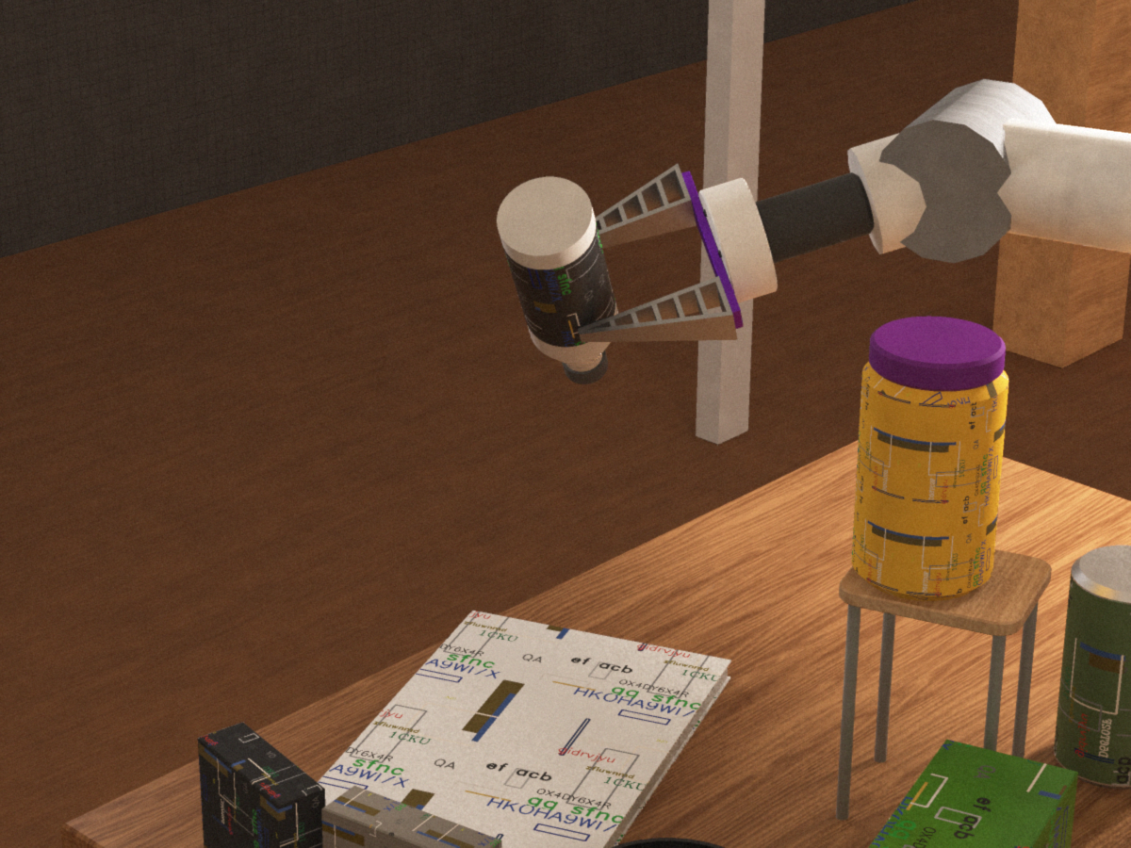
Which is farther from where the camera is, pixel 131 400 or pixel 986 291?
pixel 986 291

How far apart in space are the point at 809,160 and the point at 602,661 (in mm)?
3693

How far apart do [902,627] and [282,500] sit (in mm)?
2180

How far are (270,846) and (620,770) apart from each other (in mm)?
219

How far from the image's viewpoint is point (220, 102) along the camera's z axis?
4.847 m

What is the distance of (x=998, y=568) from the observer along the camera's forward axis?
1.369m

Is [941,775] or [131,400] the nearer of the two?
[941,775]

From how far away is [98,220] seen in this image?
472.7 centimetres

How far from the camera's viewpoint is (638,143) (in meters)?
5.232

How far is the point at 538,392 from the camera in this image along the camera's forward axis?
4062 millimetres

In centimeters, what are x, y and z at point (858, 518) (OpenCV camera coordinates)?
(15.1, 4.9, 134.1)

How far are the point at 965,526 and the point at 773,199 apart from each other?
40.3 cm

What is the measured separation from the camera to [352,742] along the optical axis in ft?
4.835

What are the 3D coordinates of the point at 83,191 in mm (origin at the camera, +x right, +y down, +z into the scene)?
(-871, -420, 4684)

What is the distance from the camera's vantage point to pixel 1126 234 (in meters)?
1.554

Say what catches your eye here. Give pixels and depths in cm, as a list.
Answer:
- jar [929, 458]: 129.6 cm

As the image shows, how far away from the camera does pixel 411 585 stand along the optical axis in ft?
11.352

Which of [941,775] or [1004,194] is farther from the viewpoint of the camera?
[1004,194]
